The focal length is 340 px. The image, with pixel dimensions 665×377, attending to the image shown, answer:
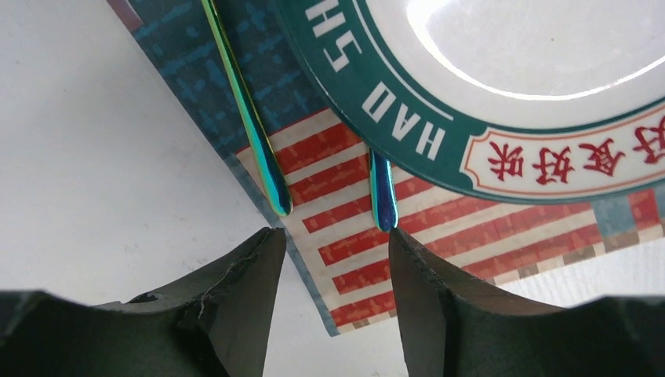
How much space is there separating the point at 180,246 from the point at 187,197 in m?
0.03

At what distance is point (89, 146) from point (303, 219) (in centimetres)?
10.6

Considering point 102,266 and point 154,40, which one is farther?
point 102,266

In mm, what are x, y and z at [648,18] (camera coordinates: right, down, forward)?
(101, -57, 110)

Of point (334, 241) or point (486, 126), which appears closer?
point (486, 126)

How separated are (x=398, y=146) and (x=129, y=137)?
0.12 m

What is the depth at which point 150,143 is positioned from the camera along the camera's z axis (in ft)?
0.50

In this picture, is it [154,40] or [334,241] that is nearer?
[154,40]

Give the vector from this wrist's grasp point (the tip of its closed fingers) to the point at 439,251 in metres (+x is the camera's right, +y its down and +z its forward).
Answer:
(0.052, 0.011, 0.019)

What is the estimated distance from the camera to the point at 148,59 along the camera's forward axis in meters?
0.13

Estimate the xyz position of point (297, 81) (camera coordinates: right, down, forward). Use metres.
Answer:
(-0.016, -0.044, 0.134)

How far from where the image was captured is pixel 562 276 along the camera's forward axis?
0.583 ft

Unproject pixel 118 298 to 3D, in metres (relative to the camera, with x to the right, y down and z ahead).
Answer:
(-0.137, 0.067, 0.211)

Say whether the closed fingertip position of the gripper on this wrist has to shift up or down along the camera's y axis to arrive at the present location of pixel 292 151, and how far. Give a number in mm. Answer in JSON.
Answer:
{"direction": "up", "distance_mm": 36}

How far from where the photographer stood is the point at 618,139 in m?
0.12

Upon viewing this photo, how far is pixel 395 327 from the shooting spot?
0.21 metres

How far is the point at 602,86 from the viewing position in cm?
12.0

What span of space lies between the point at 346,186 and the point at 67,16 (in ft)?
0.42

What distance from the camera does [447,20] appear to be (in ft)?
0.38

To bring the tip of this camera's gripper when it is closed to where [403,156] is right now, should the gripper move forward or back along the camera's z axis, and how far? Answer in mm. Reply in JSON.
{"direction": "back", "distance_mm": 25}

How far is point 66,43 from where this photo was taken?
13.3 cm

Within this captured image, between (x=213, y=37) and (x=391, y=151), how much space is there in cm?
7.9

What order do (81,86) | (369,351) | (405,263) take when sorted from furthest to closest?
1. (369,351)
2. (81,86)
3. (405,263)

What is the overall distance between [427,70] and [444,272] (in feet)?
0.23

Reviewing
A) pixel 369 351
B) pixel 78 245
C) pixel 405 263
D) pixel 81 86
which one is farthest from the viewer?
pixel 369 351

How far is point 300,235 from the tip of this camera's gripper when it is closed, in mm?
28

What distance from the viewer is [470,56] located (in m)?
0.12
